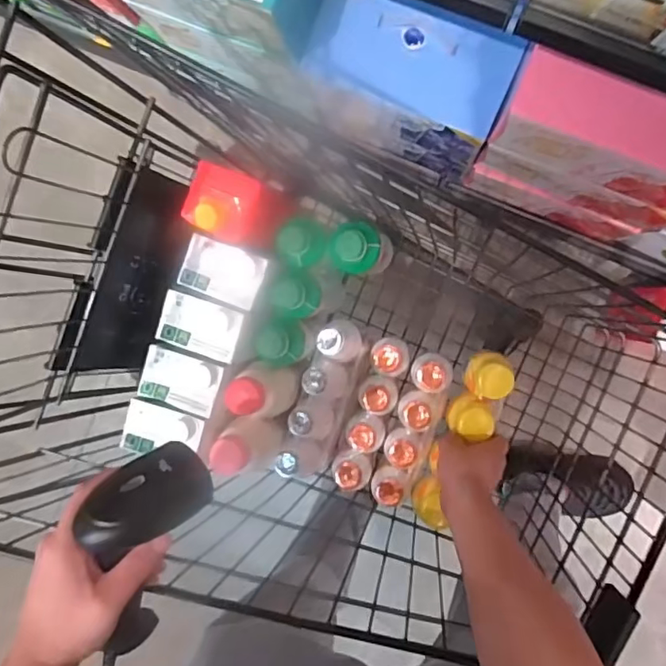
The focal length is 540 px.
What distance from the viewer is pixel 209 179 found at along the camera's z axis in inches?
21.12

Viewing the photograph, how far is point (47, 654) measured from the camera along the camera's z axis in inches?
14.43

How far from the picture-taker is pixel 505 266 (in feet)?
3.661

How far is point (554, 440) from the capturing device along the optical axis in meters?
0.703

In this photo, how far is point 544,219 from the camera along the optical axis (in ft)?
3.207

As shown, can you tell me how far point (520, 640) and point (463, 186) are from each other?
776 mm

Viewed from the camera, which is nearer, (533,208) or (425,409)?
(425,409)

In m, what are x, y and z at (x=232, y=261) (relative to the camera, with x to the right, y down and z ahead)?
(-0.109, -0.077, 0.583)

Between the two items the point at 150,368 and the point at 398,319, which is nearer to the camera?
the point at 150,368

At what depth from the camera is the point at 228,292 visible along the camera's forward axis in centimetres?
59.2

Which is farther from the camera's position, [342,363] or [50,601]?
[342,363]

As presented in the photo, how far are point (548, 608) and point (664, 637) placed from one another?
107.2 cm

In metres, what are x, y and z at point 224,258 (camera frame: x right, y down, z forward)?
(-0.118, -0.081, 0.585)

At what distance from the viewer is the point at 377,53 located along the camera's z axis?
0.700 meters

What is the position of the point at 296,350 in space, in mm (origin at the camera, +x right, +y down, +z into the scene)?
(-42, 19, 623)

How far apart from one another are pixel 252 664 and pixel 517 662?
27.0 centimetres

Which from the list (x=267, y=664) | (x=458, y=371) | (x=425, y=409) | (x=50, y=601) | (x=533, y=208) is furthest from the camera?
(x=533, y=208)

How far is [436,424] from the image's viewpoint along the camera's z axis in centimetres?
68.1

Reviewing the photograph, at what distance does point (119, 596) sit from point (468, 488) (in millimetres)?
331

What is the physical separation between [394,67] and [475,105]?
0.119m

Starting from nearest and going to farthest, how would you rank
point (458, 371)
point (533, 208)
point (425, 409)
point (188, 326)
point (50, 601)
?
point (50, 601) < point (188, 326) < point (425, 409) < point (458, 371) < point (533, 208)

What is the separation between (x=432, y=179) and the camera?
100.3 centimetres

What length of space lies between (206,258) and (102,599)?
34.1 cm
